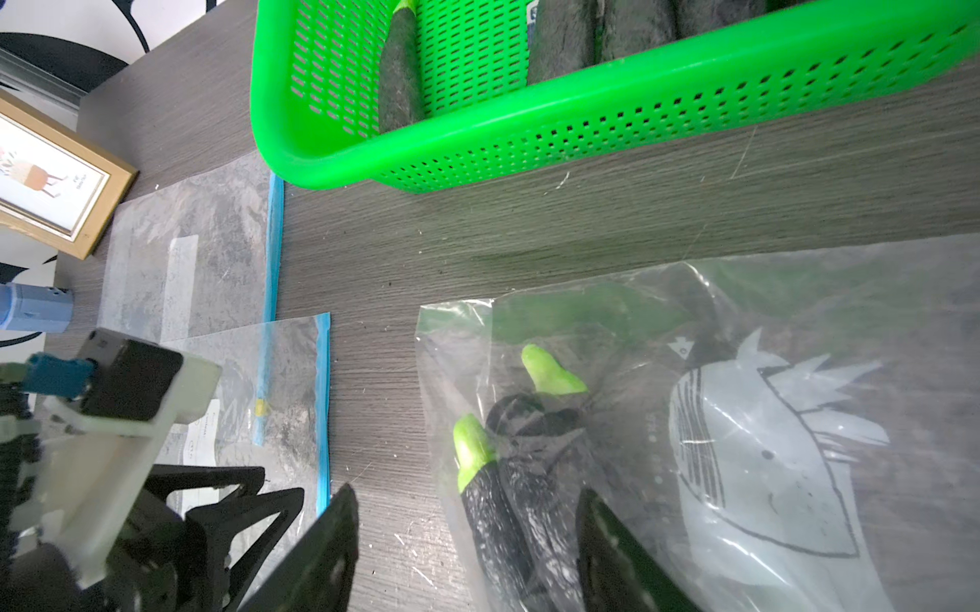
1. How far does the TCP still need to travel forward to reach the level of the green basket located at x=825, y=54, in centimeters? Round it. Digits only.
6
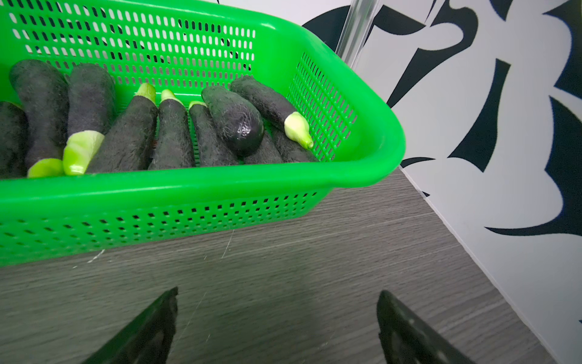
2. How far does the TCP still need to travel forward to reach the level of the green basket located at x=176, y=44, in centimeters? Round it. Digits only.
21
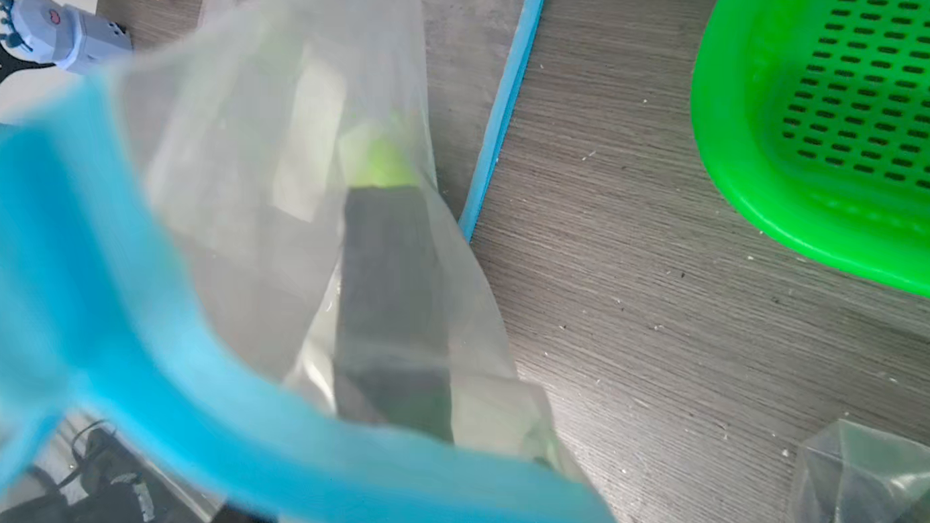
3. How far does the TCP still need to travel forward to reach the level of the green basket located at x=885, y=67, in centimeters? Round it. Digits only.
17
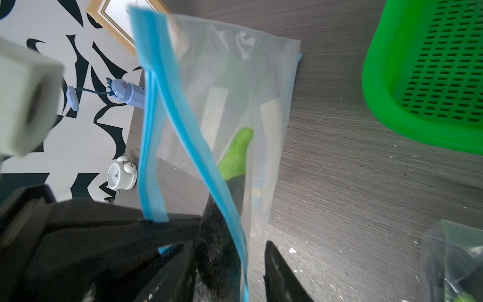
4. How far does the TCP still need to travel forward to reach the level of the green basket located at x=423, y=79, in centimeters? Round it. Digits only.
16
